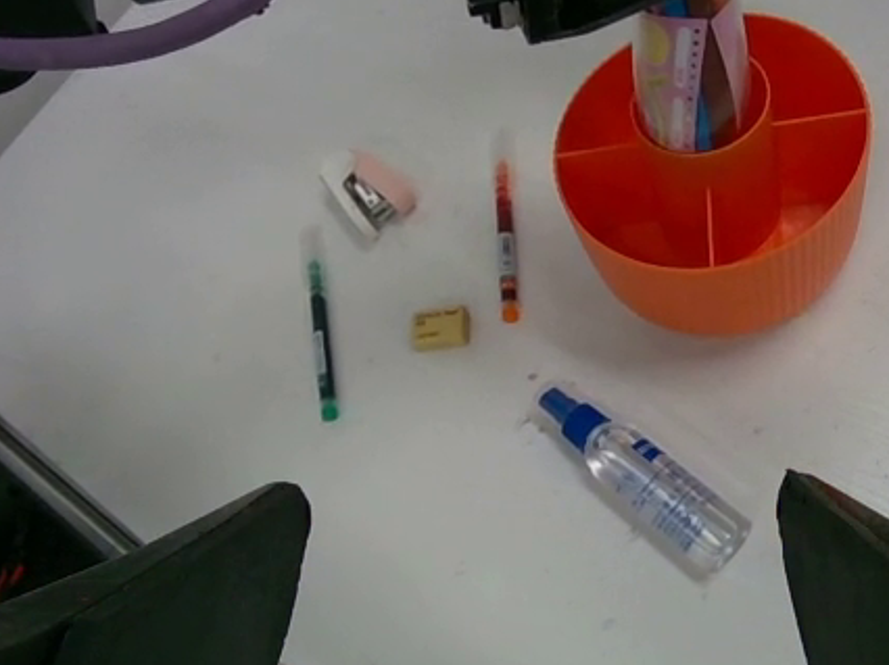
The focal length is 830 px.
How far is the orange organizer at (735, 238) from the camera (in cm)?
38.9
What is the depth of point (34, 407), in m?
0.560
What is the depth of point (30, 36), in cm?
23.3
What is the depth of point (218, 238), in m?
0.572
